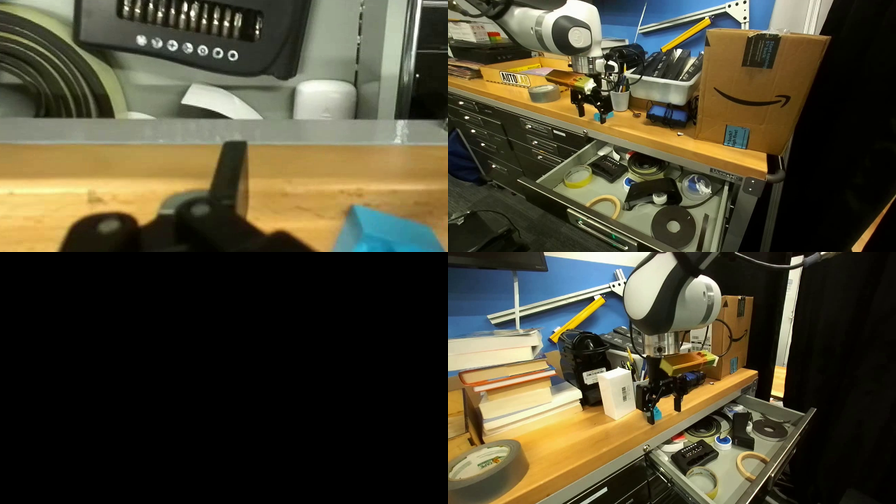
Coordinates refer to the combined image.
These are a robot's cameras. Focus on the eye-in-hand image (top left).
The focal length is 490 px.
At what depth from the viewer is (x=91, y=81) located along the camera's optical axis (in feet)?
1.150

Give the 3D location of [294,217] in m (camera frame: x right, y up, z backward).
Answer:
(0.027, -0.036, -0.189)

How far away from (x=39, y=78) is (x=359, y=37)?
0.724ft

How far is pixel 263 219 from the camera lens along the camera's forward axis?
0.622 feet

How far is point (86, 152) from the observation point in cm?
21.1

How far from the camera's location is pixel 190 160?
0.203 meters

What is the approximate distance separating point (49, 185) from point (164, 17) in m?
0.179

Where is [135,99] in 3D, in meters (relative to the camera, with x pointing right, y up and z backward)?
(-0.062, 0.020, -0.371)

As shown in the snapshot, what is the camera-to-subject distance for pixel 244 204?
143 millimetres

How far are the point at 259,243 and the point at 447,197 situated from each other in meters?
0.120

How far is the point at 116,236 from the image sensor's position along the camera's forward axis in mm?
105

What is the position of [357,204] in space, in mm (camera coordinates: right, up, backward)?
(51, -30, -185)

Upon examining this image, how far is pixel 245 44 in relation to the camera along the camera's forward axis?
0.336 meters

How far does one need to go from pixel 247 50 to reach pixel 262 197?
0.169m

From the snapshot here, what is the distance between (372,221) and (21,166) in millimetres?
134

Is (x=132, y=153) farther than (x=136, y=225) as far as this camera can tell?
Yes

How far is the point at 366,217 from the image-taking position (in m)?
0.177

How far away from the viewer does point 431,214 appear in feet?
0.606

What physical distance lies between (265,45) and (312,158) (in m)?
0.149
